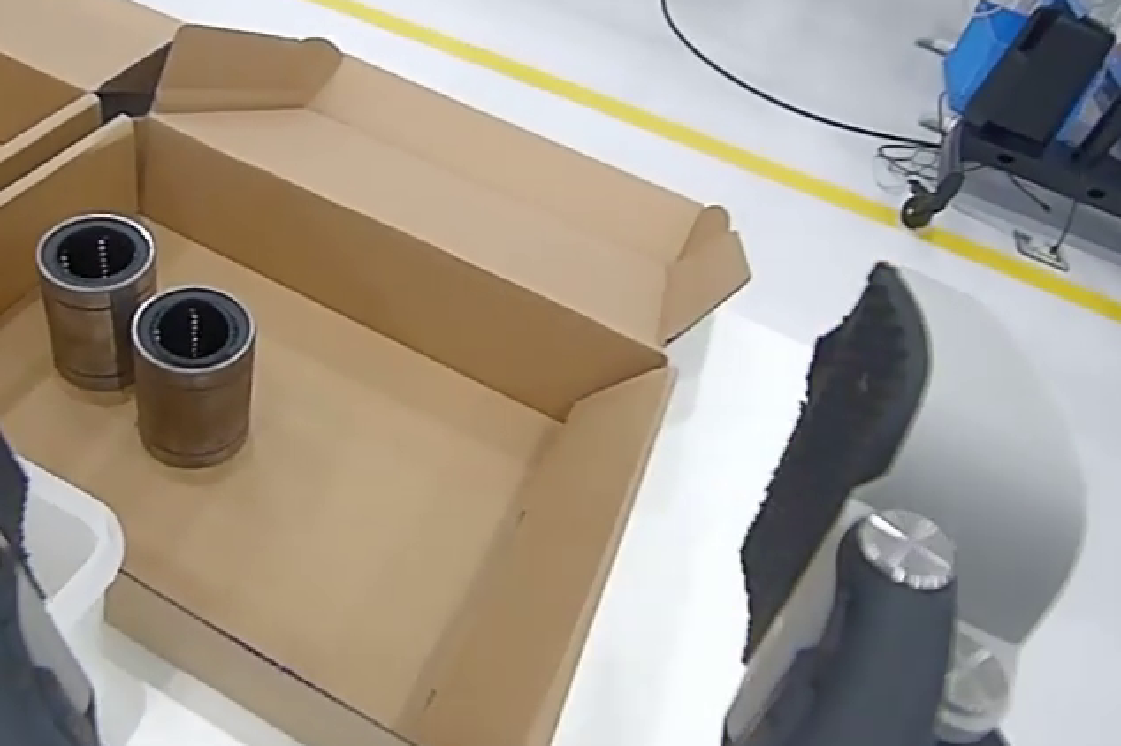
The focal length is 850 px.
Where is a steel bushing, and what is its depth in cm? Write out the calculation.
Location: (96, 264)
Edge pixels: (96, 214), (96, 389)
Apparent size = 389 - 214 = 175 px
Actual size ≈ 8.5 cm
Distance = focal length · actual size / apparent size = 850 · 8.5 / 175 = 41.3 cm
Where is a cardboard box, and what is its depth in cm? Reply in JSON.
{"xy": [465, 303], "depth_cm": 45.7}
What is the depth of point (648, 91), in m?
2.17
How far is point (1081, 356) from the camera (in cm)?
169.3
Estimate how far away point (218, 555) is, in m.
0.37
